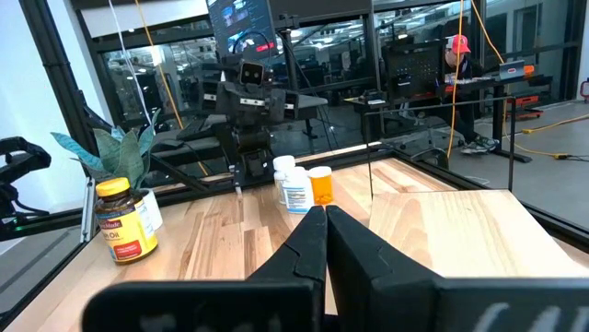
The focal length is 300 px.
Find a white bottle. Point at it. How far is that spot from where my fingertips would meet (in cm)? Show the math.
Where the fingertips would meet: pixel (328, 217), depth ≈ 10.9 cm
White bottle: pixel (297, 187), depth ≈ 55.2 cm
Forward = object depth - fingertip depth = 55.2 - 10.9 = 44.3 cm
Right of the fingertips ≈ -1.5 cm
Down from the fingertips ≈ 2.0 cm
Distance = sqrt(forward^2 + right^2 + down^2) = sqrt(44.3^2 + (-1.5)^2 + 2.0^2) = 44.4 cm
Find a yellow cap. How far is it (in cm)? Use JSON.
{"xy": [115, 185], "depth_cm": 46.3}
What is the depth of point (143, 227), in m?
0.48
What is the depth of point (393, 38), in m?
3.47
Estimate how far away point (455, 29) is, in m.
3.53
